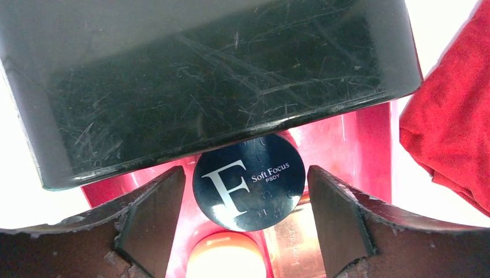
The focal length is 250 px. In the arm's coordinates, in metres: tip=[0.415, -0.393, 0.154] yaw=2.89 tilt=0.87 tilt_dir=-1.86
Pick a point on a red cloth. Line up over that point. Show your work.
Red cloth: pixel (444, 120)
Where the gripper would land: (245, 171)
Offset right in the image: about 0.227 m
Offset up in the image: about 0.036 m
Image right, in the arm's axes = (cos(yaw), sin(yaw)) = (cos(2.89), sin(2.89)) = (-0.969, 0.249)
Image up, in the arm's axes = (-sin(yaw), cos(yaw)) = (-0.249, -0.969)
Move = offset right * image right + offset up * image up = 0.227 * (-0.969, 0.249) + 0.036 * (-0.249, -0.969) = (-0.229, 0.022) m
Goal = tip + move = (0.415, -0.393) + (-0.229, 0.022) = (0.186, -0.371) m
Distance to move = sqrt((-0.229)^2 + 0.022^2) = 0.230 m
Lined up already (within 0.02 m)? 0.230 >= 0.02, so no
